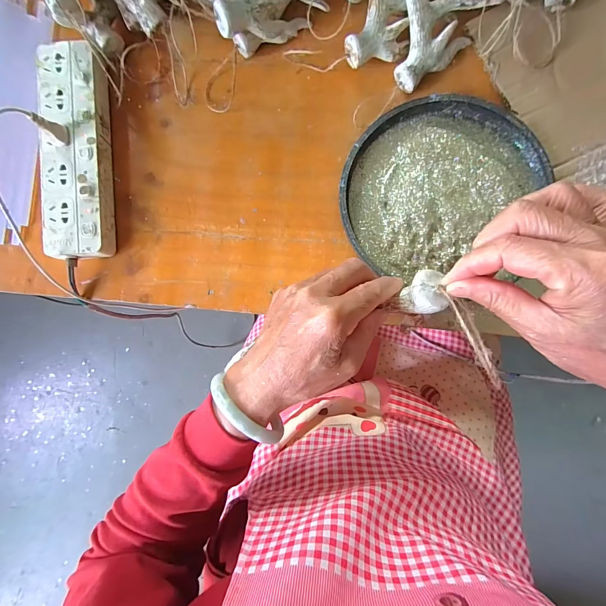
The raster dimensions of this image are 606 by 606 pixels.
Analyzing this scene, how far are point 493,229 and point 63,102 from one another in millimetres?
478

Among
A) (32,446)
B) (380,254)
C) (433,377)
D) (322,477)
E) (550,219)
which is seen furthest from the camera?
(32,446)

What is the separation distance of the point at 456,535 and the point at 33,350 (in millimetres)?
1244

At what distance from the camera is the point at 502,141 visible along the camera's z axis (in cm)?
37.5

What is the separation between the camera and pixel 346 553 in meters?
0.205

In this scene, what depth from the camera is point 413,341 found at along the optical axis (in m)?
0.518

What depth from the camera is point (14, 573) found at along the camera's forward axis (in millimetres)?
1012

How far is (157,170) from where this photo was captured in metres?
0.396

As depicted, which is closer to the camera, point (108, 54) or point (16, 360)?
point (108, 54)

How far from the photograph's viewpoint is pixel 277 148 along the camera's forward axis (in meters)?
0.390

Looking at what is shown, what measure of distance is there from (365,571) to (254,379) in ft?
0.464

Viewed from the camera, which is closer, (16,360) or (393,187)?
(393,187)

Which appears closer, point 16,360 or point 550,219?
point 550,219

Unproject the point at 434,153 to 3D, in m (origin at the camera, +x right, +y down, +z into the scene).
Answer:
(0.154, -0.175, 0.372)

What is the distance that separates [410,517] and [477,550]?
53 millimetres

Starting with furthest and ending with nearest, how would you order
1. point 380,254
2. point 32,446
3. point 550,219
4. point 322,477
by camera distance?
point 32,446, point 380,254, point 322,477, point 550,219

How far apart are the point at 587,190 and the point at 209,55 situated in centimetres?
43.8

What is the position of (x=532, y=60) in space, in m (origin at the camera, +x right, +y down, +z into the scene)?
(0.271, -0.286, 0.375)

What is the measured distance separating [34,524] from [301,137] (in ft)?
4.597

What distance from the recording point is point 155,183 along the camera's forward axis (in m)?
0.394

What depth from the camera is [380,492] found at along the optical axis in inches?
9.87

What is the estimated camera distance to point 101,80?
388 mm

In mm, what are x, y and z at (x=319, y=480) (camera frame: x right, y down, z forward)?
(15, 166, 297)
